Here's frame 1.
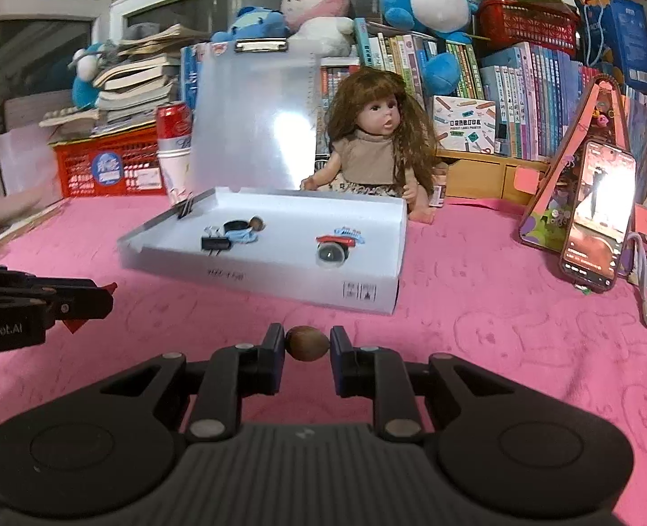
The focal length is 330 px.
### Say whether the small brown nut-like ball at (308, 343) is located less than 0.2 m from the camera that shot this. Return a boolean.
true

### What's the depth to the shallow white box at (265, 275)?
approximately 0.284 m

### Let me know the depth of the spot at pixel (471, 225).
approximately 0.464 m

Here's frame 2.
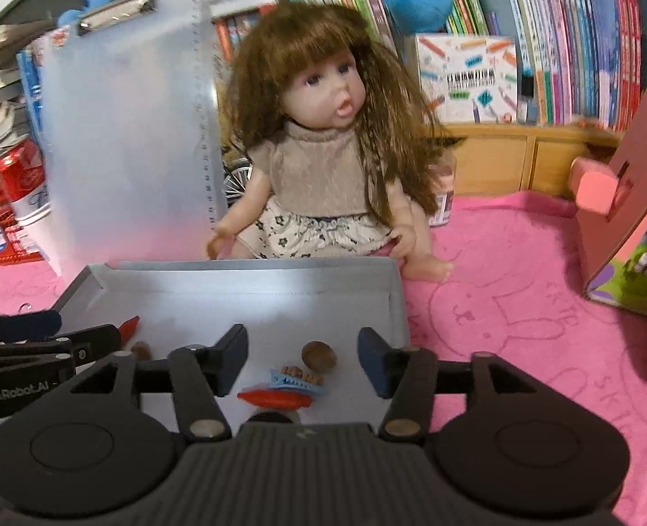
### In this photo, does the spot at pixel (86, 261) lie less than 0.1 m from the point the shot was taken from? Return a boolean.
false

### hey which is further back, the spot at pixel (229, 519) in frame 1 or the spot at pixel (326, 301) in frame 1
the spot at pixel (326, 301) in frame 1

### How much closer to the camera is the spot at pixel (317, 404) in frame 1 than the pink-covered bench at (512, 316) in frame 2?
0.033 m

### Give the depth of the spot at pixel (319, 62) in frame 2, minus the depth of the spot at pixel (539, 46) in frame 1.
-0.238 m

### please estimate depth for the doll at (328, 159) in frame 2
approximately 0.263 m

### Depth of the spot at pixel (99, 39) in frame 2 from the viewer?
approximately 0.244 m

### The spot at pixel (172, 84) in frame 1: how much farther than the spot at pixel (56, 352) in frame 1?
approximately 0.322 m

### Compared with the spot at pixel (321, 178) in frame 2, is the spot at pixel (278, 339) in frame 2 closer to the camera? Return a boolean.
true

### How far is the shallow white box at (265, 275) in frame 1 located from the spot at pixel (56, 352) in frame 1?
approximately 0.199 m

